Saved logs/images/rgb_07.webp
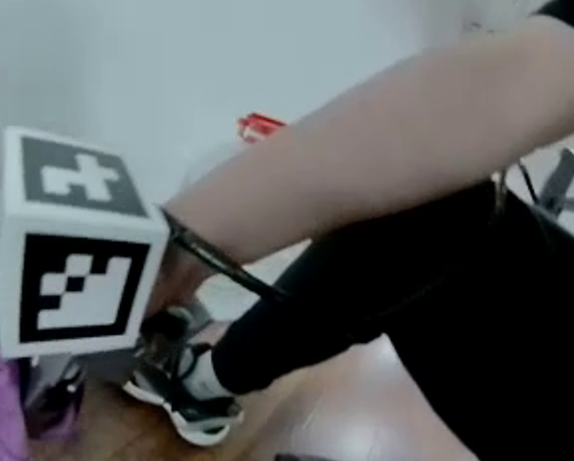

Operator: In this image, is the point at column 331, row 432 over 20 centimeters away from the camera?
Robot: yep
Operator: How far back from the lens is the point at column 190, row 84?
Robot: 68.4 centimeters
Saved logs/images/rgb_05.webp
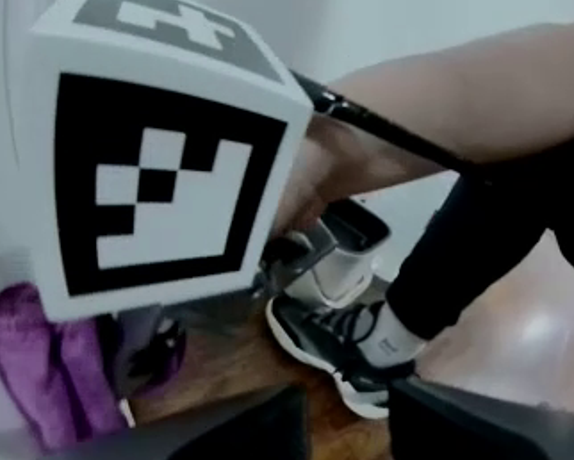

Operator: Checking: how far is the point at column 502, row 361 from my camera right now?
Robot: 41.2 centimeters
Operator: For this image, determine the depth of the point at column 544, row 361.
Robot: 41.2 centimeters
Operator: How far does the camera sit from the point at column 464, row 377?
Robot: 38.7 centimeters
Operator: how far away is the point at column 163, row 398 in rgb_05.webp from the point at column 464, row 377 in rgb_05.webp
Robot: 51.4 centimeters
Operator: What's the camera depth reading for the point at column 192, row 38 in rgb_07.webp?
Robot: 63.6 centimeters
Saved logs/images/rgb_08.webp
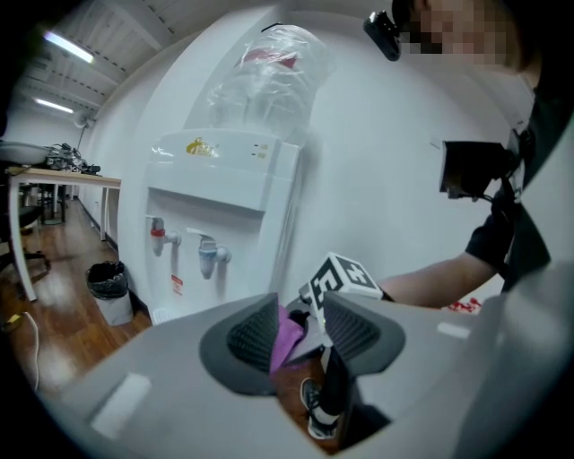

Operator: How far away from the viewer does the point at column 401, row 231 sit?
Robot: 55.0 centimeters
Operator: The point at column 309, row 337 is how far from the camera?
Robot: 15.1 centimeters
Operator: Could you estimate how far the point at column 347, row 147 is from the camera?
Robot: 53.8 centimeters
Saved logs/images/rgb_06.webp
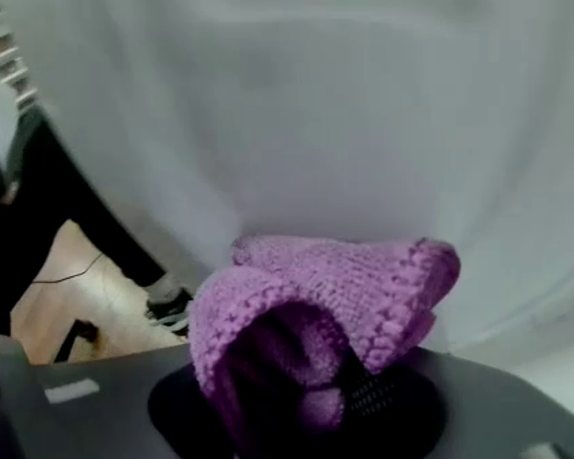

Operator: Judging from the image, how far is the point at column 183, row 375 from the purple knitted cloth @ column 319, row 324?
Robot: 5.5 centimeters
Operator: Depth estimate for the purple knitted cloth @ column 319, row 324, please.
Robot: 8.0 centimeters
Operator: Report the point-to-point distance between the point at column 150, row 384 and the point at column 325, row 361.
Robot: 6.8 centimeters
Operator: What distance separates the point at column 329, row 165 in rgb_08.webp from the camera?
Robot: 54.9 centimeters
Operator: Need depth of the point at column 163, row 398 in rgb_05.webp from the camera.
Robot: 32.9 centimeters
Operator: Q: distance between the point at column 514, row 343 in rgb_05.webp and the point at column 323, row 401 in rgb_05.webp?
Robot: 47.5 centimeters
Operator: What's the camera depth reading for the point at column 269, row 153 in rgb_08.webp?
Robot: 14.6 centimeters
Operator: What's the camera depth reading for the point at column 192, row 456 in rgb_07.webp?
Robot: 37.7 centimeters
